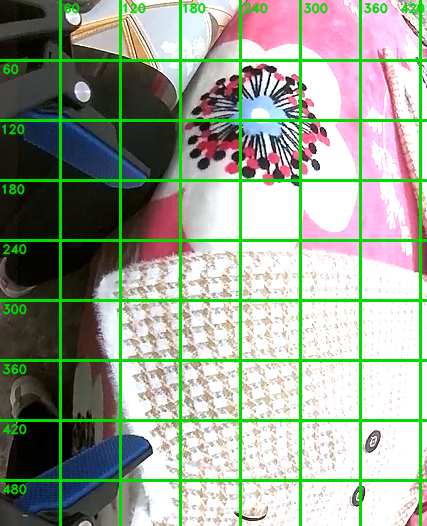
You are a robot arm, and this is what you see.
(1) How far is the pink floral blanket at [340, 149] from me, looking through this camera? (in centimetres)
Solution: The camera's distance to the pink floral blanket at [340, 149] comes out to 27.3 cm.
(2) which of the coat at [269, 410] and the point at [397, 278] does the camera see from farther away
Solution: Of the coat at [269, 410] and the point at [397, 278], the camera is farther from the point at [397, 278].
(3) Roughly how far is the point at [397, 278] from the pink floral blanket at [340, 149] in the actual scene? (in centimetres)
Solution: The Euclidean distance from the point at [397, 278] to the pink floral blanket at [340, 149] measures 15.1 cm.
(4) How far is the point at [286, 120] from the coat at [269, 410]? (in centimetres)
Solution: distance from the point at [286, 120] to the coat at [269, 410] is roughly 23.5 cm
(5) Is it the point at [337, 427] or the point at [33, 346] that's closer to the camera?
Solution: Checking the point at [337, 427] against the point at [33, 346], the one with less depth is the point at [337, 427].
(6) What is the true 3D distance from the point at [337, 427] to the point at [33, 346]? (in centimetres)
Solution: The point at [337, 427] and the point at [33, 346] sit about 60.5 cm from each other.
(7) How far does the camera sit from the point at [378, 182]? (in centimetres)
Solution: From the lens, the point at [378, 182] is about 30.6 cm away.
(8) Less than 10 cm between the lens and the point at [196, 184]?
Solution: No.
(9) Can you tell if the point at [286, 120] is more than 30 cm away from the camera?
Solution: No.
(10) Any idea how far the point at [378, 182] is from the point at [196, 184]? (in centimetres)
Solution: As the crow flies, the point at [378, 182] to the point at [196, 184] is 20.9 cm.
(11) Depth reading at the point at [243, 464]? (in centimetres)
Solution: The camera sees the point at [243, 464] at a depth of 18.9 cm.
